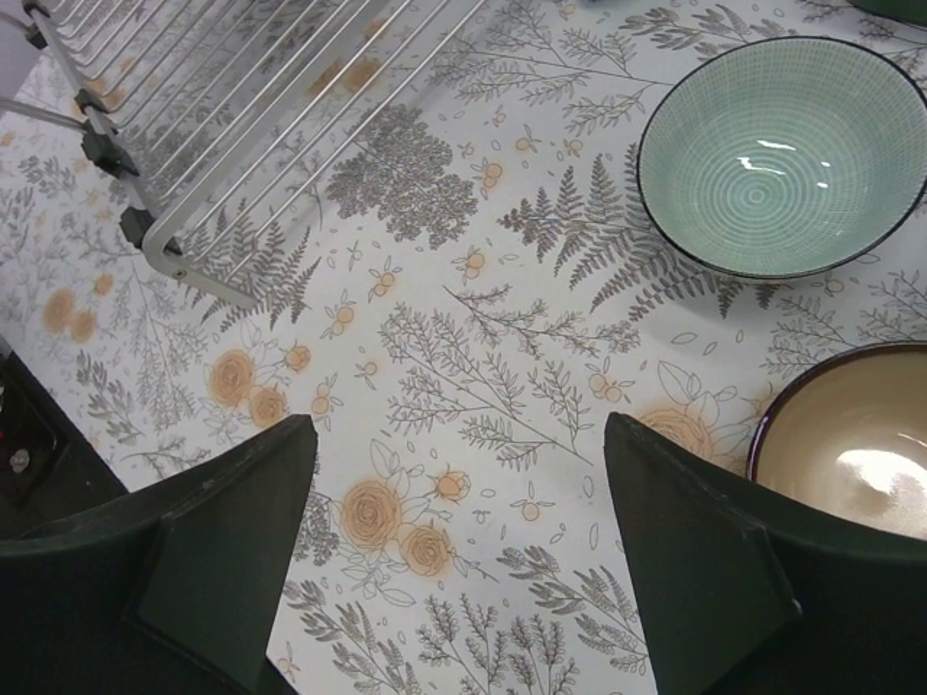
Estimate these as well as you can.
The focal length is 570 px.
Advance the TCP 8 centimeters along its approach direction: would it remain short of the bowl at column 784, row 155? True or false?
true
Where's the bowl at column 784, row 155 relative to the claw, left or right?
right
